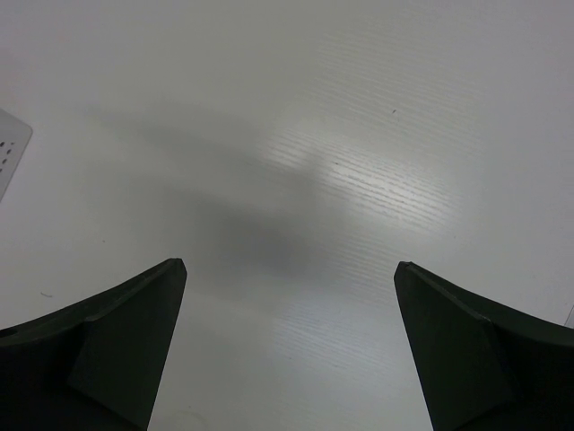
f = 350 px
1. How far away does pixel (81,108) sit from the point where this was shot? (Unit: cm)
29.3 cm.
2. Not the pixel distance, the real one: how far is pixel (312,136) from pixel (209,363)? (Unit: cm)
Straight line: 22.1 cm.
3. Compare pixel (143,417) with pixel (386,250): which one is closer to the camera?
Pixel (143,417) is closer.
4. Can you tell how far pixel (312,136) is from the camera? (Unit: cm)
I'd say 28.9 cm.
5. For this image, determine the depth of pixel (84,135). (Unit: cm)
Looks like 29.5 cm.
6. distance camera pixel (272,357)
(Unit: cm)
That's 31.6 cm.
